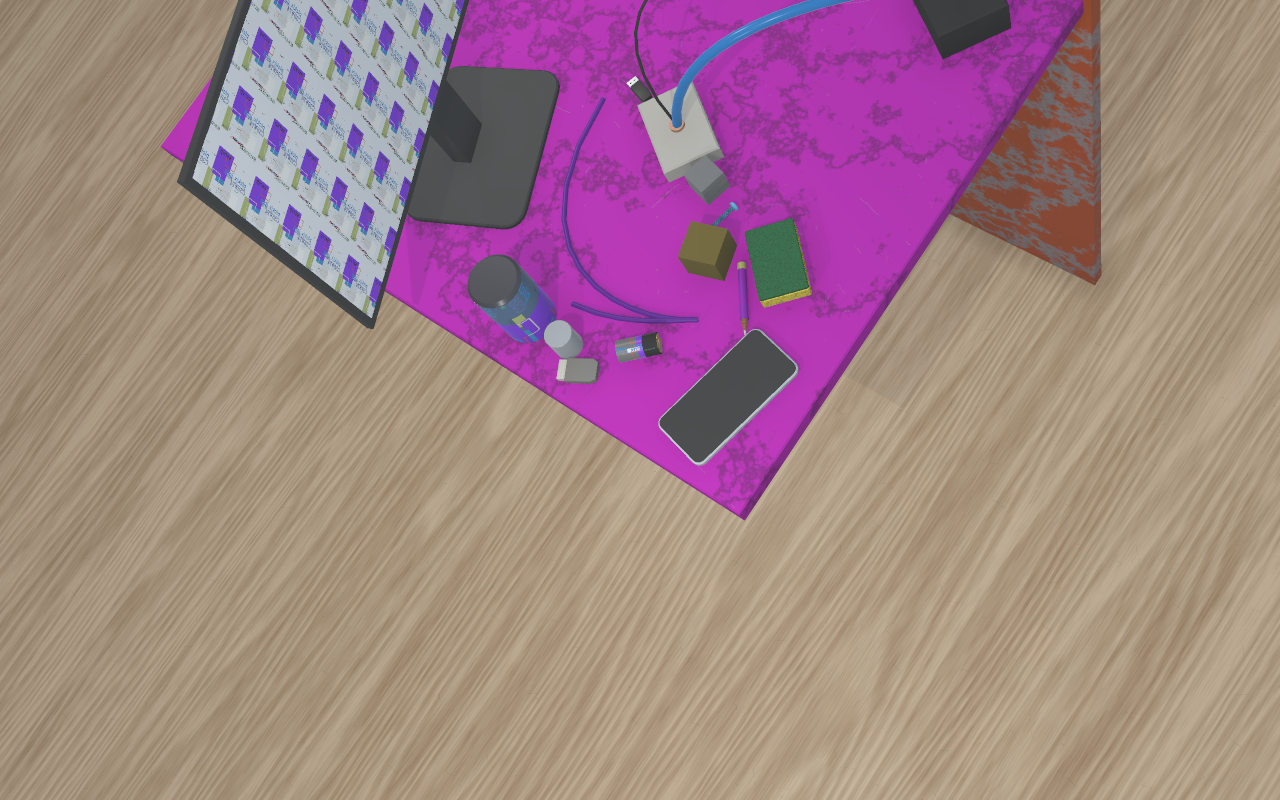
Checking: how far is the battery @ column 638, row 347 from the block @ column 706, row 179, in m? No need to be exact.
0.2 meters
Range to the block @ column 706, row 179?
(A) 0.6 meters
(B) 1.7 meters
(C) 1.0 meters
B
Which is farther out, the plug @ column 578, row 370 or the spot at column 466, row 795?
(A) the spot at column 466, row 795
(B) the plug @ column 578, row 370
A
distance from camera to the spot at column 218, row 113?
(A) 2.1 meters
(B) 1.3 meters
(C) 3.3 meters
(D) 0.8 meters
B
The battery @ column 638, row 347 — depth?
(A) 0.3 meters
(B) 1.6 meters
(C) 0.8 meters
B
Looking at this photo, what's the depth of the spot at column 709, row 764?
(A) 1.6 meters
(B) 2.3 meters
(C) 3.4 meters
B
